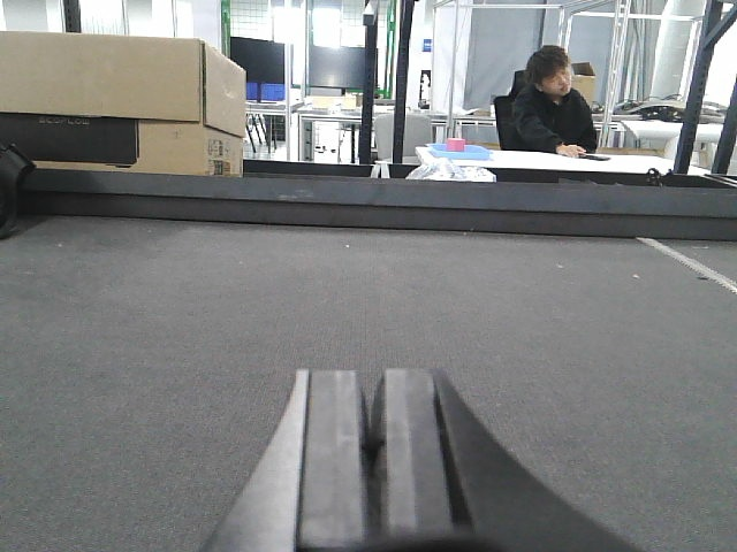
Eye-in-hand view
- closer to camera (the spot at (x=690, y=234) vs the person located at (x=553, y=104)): the spot at (x=690, y=234)
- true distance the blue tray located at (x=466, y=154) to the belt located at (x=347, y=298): 1.649 m
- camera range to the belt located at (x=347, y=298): 0.637 m
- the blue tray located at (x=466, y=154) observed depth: 2.174 m
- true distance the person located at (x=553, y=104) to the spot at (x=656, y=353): 2.320 m
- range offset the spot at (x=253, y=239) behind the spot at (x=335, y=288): 0.180 m
